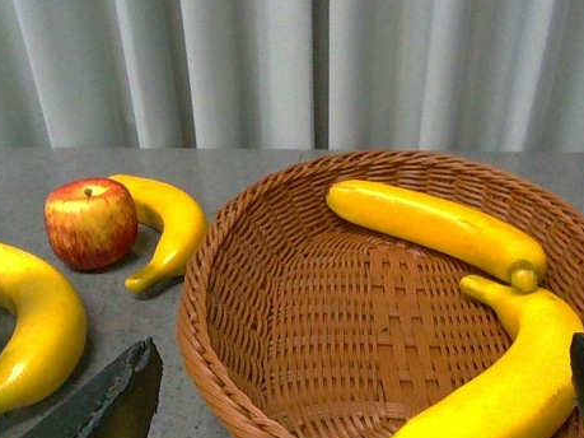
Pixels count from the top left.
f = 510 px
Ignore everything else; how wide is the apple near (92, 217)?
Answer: 6.7 centimeters
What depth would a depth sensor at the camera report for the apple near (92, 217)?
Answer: 37.8 centimeters
